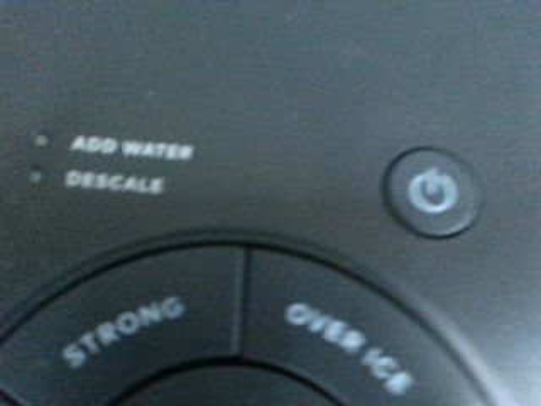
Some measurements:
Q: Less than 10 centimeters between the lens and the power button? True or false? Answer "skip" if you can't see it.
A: true
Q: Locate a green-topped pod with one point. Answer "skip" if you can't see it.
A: skip
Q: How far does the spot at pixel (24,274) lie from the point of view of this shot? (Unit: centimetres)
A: 6.1 centimeters
